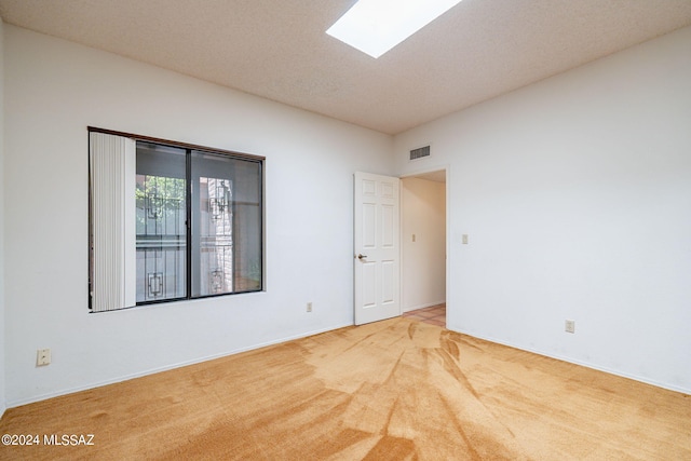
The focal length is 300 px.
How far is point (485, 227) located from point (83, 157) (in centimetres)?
398

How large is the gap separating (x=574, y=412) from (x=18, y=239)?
4.13m

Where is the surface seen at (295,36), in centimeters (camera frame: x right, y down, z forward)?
(-40, -153, 234)

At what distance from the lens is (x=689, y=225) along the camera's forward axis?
7.42 ft

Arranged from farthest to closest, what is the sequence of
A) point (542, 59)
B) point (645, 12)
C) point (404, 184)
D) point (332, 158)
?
point (404, 184) → point (332, 158) → point (542, 59) → point (645, 12)

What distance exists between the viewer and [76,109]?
237cm

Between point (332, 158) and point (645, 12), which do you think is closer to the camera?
point (645, 12)

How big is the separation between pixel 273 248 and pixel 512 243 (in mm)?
2679

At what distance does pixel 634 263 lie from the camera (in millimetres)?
2504

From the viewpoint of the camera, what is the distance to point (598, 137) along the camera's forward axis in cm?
269

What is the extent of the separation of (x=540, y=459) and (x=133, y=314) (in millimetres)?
3086

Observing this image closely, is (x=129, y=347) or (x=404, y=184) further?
(x=404, y=184)

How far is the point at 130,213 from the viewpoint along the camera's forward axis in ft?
8.43

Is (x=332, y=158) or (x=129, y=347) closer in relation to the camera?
(x=129, y=347)

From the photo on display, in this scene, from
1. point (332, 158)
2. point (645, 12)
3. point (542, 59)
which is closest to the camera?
point (645, 12)

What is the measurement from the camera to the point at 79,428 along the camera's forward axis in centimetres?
190

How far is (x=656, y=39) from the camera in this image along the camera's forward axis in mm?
2387

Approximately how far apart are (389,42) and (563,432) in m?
3.03

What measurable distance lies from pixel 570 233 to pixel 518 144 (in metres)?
1.08

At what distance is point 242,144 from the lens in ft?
10.5

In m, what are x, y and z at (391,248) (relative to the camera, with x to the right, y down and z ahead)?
(0.69, 0.27, 4.43)

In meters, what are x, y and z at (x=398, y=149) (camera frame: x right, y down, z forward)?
(0.83, -1.26, 4.61)

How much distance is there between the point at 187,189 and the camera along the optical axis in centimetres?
290
